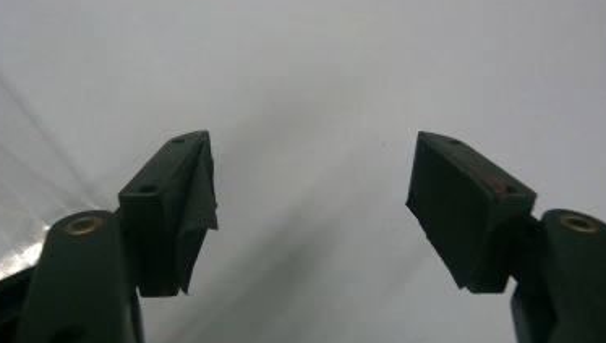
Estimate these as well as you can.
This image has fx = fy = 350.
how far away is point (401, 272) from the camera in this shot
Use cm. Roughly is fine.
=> It's 14 centimetres away.
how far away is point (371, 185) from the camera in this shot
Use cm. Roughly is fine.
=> It's 15 centimetres away.
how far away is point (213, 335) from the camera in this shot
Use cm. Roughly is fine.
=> It's 12 centimetres away.
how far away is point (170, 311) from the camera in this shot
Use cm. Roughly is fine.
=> It's 13 centimetres away.
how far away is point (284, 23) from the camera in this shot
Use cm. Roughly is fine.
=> It's 18 centimetres away.
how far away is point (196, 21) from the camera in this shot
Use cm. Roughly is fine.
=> It's 17 centimetres away.
